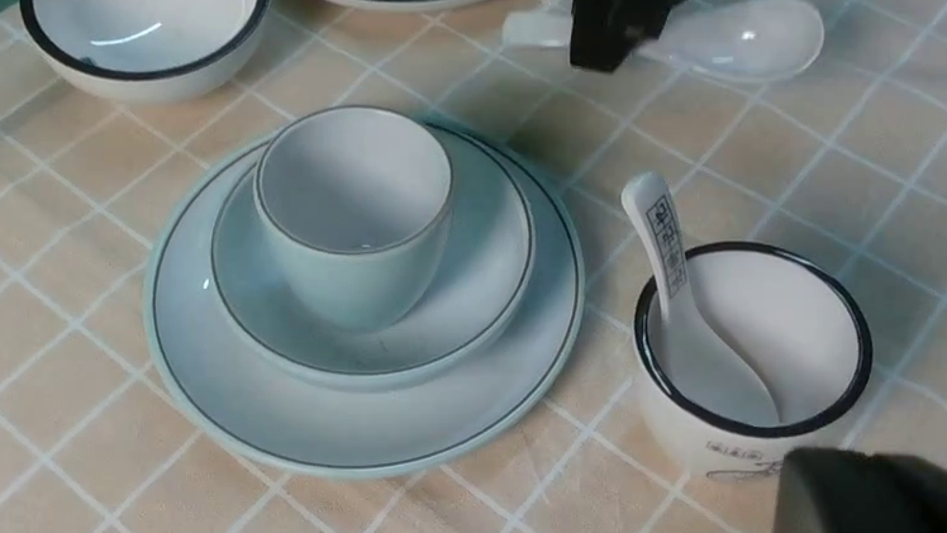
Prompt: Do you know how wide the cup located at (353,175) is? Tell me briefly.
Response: Around 6.8 cm across.

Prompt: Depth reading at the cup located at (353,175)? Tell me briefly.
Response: Roughly 43.4 cm from the viewpoint.

